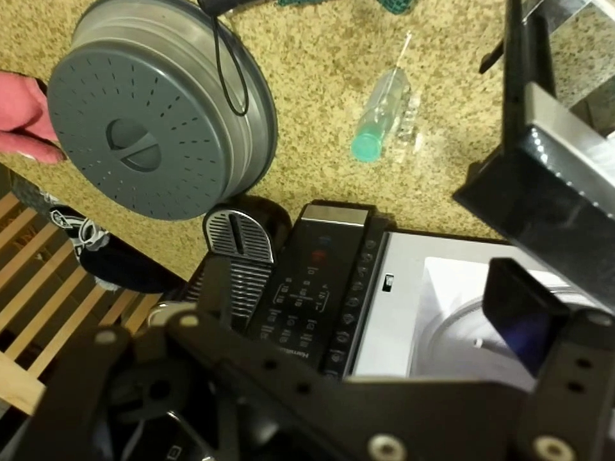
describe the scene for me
It's a speckled tan kitchen counter seen from above, with an open microwave, a round grey vented cover and a small clear bottle with a teal cap. Something pink sits at the left edge, with wooden slats below it. Black gripper parts block much of the bottom and right of the view.
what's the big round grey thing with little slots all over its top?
It's a vented cover, the kind placed over food in a microwave.
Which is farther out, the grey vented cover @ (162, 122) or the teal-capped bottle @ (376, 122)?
The grey vented cover.
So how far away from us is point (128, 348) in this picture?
Approx. 10.3 cm.
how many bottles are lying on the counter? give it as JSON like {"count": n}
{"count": 1}
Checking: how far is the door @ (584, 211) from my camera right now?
Approx. 14.8 cm.
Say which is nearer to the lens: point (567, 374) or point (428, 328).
Point (567, 374).
